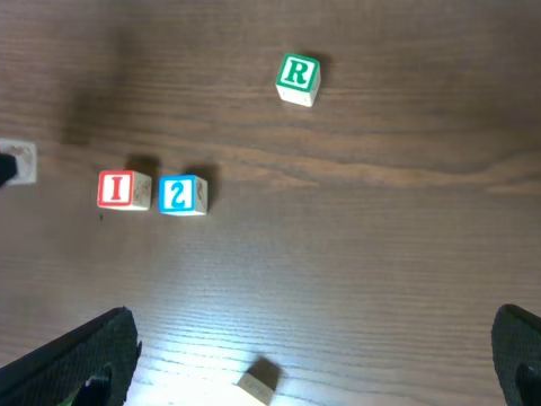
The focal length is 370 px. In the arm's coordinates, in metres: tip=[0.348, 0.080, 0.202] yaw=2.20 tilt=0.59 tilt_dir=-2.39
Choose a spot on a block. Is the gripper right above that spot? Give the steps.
Block: pixel (298, 78)
Spot straight below the gripper: (330, 282)
Error right in the picture ≈ -0.025 m
Error up in the picture ≈ 0.165 m
Picture right, in the arm's axes = (cos(yaw), sin(yaw)) = (cos(2.20), sin(2.20)) = (-0.589, 0.808)
Picture up, in the arm's axes = (-sin(yaw), cos(yaw)) = (-0.808, -0.589)
Move = error right · picture right + error up · picture up = -0.025 · (-0.589, 0.808) + 0.165 · (-0.808, -0.589) = (-0.119, -0.117) m
Target = tip + move = (0.348, 0.080) + (-0.119, -0.117) = (0.229, -0.037) m
Length of the move = √((-0.119)² + (-0.117)²) = 0.167 m
Lined up (within 0.02 m)? 0.167 ≥ 0.02, so no
